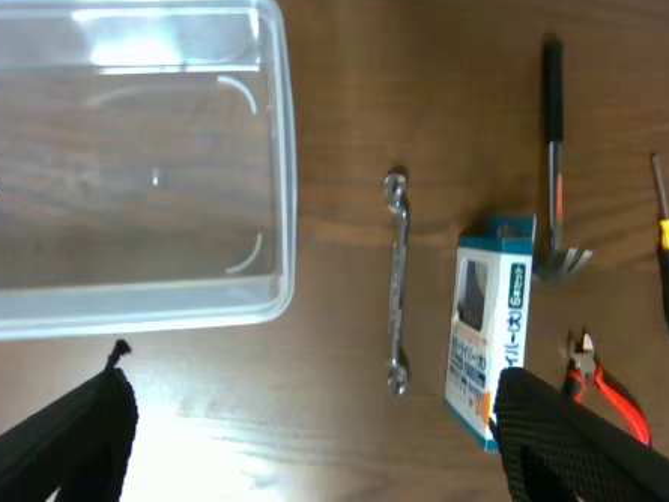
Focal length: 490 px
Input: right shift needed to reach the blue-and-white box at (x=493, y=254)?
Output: yes
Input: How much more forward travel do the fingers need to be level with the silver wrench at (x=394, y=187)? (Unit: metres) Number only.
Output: 0.278
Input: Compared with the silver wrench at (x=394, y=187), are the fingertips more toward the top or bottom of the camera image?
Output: bottom
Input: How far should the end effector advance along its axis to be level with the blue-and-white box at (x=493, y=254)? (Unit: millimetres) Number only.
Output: 205
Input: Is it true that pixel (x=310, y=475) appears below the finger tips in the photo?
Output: yes
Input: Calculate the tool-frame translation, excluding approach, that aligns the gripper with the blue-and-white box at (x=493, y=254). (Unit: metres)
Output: right: 0.115 and down: 0.072
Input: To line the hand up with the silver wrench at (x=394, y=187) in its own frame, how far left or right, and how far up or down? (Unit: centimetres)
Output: right: 6.1 and down: 5.3
